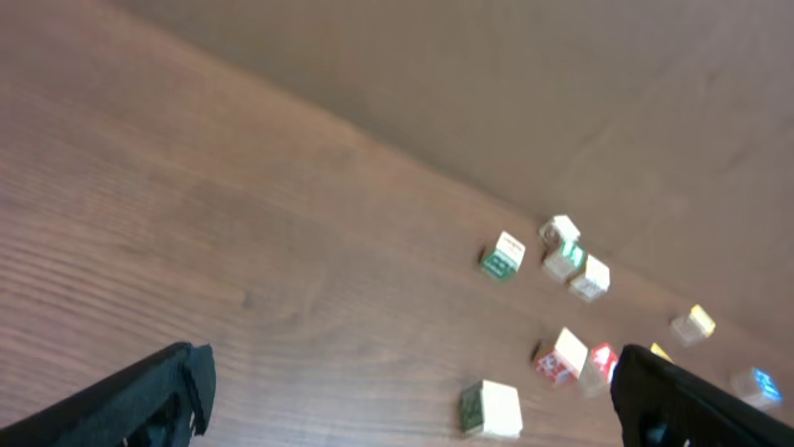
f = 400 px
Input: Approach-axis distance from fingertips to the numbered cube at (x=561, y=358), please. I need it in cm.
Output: 18.8 centimetres
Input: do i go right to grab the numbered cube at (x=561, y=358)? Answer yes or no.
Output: yes
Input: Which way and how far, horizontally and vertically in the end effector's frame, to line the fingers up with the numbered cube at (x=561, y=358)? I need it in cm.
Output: right: 13.9 centimetres and down: 18.1 centimetres
